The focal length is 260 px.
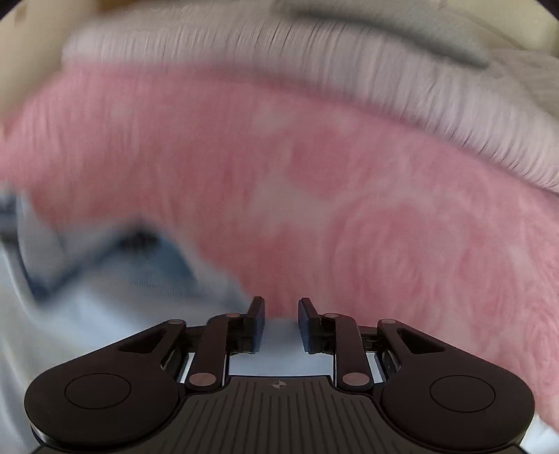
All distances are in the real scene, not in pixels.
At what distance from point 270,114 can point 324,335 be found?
268 millimetres

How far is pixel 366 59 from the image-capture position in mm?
287

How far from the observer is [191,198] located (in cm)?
22.2

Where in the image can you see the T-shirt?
(87,307)

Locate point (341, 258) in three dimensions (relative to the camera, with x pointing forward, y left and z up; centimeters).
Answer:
(19.7, -5.1, -1.4)

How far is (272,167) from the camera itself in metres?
0.241

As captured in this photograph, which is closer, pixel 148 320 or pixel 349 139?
pixel 148 320

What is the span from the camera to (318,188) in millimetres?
230

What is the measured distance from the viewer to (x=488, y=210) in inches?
8.86

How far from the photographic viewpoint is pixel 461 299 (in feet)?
0.585

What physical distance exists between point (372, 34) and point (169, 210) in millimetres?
356

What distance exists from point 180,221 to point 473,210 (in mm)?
300

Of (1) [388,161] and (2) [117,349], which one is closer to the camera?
(2) [117,349]

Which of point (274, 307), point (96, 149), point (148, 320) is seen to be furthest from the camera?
point (96, 149)

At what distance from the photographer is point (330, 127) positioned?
0.897 feet

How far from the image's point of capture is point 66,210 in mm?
214

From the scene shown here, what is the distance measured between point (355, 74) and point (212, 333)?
383 millimetres

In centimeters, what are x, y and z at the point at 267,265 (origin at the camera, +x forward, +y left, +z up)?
(19.3, 0.6, -1.8)
